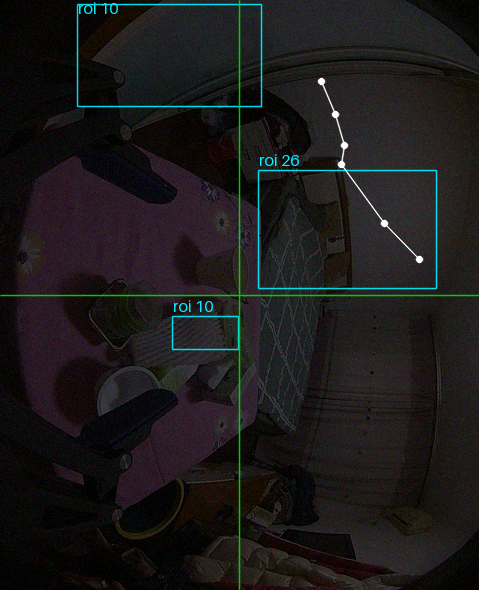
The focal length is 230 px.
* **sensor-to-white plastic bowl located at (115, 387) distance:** 0.8 feet.
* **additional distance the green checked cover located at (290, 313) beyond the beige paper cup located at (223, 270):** 4.2 feet.
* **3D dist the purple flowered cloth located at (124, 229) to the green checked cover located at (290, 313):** 5.0 feet.
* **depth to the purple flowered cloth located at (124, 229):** 0.9 feet.
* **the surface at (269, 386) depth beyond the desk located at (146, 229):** 3.1 feet.
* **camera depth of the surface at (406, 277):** 8.4 feet.
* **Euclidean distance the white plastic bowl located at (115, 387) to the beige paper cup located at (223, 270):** 0.8 feet.
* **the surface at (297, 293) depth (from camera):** 6.2 feet.
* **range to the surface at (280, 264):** 4.6 feet.
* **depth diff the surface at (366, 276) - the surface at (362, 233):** 1.4 feet.
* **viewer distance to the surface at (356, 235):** 8.0 feet.
